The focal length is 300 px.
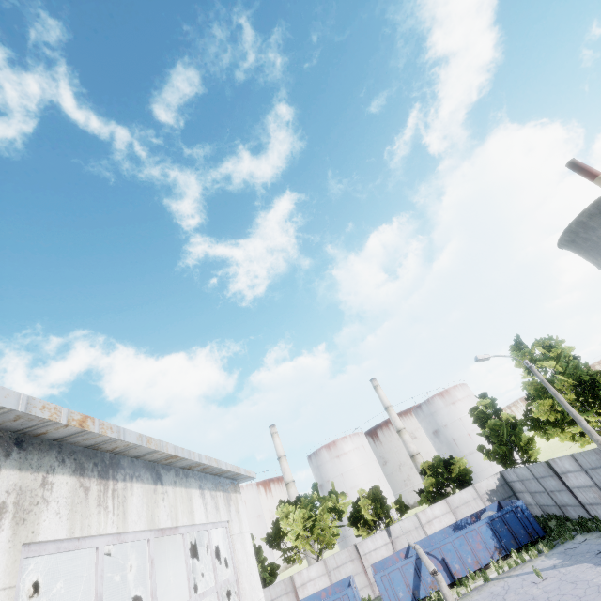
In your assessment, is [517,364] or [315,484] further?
[315,484]

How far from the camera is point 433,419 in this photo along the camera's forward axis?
60406mm

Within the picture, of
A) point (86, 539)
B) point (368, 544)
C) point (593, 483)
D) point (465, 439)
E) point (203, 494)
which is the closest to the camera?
point (86, 539)

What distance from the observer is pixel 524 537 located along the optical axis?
2023 cm

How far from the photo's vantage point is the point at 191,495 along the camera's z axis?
605cm

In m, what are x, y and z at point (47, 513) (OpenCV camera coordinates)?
(-2.63, 2.21, 3.12)

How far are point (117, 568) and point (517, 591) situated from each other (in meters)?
19.2

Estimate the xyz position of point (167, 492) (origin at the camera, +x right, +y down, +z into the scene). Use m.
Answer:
(-2.35, 3.40, 5.32)

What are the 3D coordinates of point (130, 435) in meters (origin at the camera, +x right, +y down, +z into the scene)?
(-2.42, 1.91, 4.27)

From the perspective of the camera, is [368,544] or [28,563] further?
[368,544]

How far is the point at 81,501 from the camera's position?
11.7 ft

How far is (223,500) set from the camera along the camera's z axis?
750 centimetres

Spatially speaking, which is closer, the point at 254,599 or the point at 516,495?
the point at 254,599

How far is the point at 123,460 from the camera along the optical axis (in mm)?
4547

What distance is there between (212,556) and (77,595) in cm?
526

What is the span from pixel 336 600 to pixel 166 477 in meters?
22.7

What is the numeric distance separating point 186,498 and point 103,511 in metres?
2.35

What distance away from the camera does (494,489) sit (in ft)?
90.3

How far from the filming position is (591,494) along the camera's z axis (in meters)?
18.6

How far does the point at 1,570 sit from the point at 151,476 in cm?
259

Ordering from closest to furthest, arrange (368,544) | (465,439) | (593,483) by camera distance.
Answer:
1. (593,483)
2. (368,544)
3. (465,439)

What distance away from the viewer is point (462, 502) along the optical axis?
27.3 m

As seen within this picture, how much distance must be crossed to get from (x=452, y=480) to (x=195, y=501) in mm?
32888
